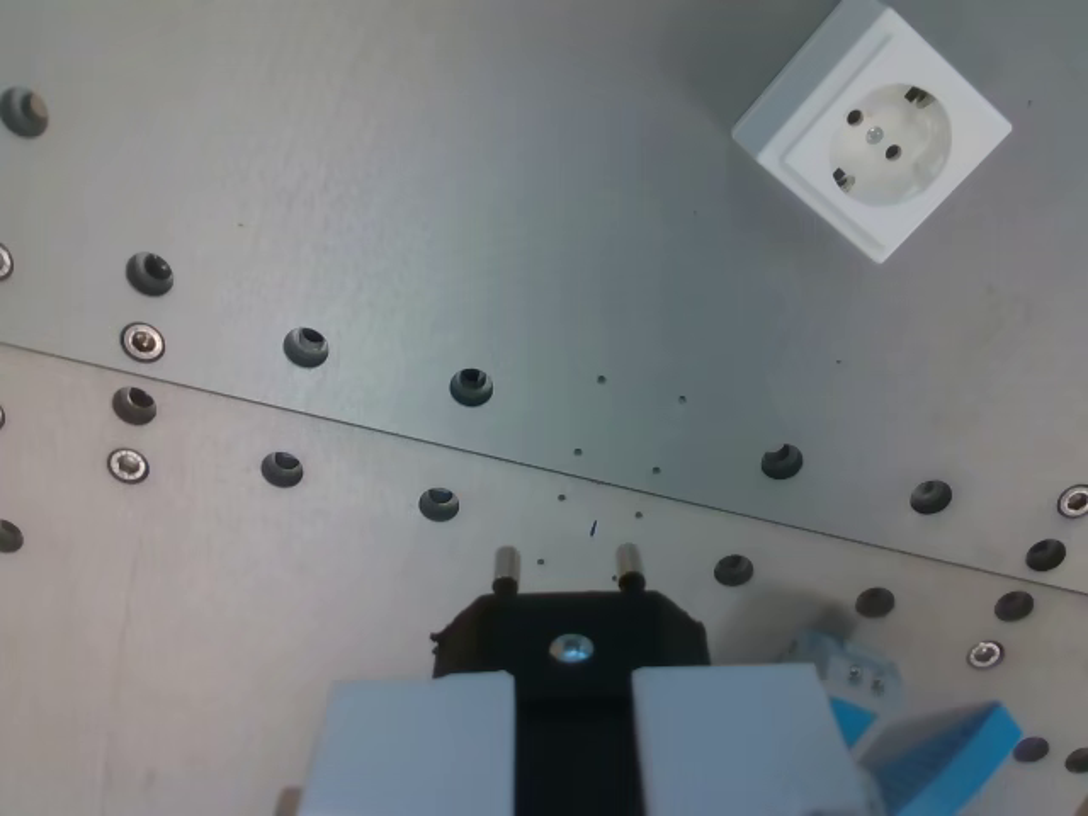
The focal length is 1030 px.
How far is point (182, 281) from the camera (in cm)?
41.7
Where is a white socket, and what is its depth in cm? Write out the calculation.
Position in the image: (867, 126)
Endpoints: (794, 56), (943, 199)
Apparent size = sqrt((943 - 794)^2 + (199 - 56)^2) = 207 px
Actual size ≈ 7.4 cm
Distance = focal length * actual size / apparent size = 1030 * 7.4 / 207 = 36.8 cm
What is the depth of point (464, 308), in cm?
42.0
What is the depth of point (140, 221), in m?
0.406
